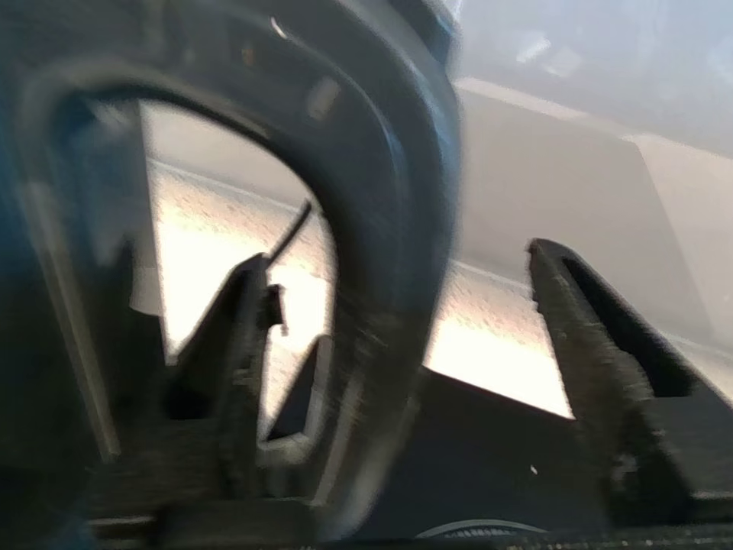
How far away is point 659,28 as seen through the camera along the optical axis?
249mm

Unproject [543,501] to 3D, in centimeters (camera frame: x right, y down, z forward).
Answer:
(9.3, 11.9, 25.6)

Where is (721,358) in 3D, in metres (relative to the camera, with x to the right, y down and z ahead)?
(0.254, 0.060, 0.345)

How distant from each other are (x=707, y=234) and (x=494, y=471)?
198 millimetres

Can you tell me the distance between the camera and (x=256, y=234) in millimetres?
350

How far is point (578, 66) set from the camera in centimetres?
27.2

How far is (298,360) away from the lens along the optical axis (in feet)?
0.934

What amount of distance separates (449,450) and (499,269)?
0.142 meters

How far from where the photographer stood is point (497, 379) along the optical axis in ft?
1.015

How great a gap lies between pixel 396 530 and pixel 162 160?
12.29 inches

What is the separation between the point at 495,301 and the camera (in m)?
0.343

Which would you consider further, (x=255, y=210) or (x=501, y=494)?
(x=255, y=210)

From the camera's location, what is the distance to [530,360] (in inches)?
12.86

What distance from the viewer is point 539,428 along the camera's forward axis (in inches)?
11.37

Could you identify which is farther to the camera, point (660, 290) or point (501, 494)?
point (660, 290)

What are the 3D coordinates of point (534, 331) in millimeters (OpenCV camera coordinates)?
(117, 39, 341)

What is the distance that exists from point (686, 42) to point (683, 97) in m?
0.028

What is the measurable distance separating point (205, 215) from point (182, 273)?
60mm

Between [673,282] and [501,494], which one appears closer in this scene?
[501,494]

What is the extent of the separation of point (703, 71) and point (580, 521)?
24.6 cm

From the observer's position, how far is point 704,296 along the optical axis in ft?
1.068
